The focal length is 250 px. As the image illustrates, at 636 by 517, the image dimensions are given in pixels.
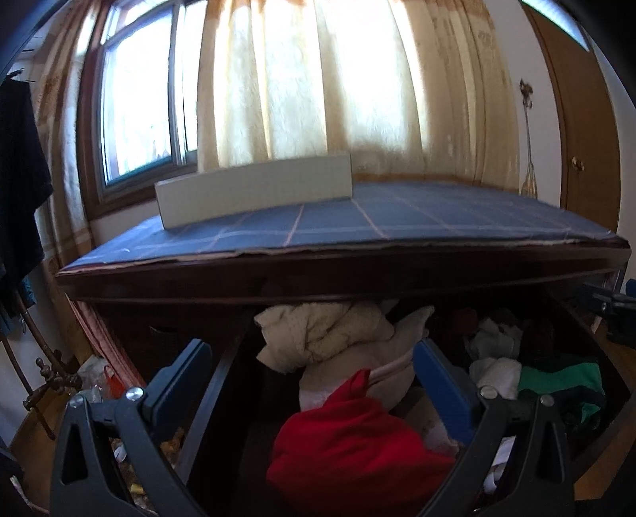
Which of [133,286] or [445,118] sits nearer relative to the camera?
[133,286]

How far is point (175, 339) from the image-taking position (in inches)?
12.86

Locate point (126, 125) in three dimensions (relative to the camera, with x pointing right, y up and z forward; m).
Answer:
(-0.896, 0.702, 0.754)

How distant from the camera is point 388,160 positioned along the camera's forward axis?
2.209 feet

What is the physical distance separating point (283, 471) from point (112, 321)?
1.389ft

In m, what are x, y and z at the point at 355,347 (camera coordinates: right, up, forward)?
(0.046, -0.081, 0.250)

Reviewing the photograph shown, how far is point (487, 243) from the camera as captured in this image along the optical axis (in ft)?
0.644

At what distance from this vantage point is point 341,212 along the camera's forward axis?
33.2 cm

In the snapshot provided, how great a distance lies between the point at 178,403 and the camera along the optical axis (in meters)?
0.069

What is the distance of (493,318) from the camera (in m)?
0.298

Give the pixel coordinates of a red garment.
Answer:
(350,449)

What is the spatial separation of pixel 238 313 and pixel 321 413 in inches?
7.39

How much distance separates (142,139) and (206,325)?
105.0 centimetres

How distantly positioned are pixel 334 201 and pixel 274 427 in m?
0.364

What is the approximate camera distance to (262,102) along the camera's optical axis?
608 mm

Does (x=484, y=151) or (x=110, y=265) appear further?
(x=484, y=151)

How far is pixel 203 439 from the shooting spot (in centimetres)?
12.3
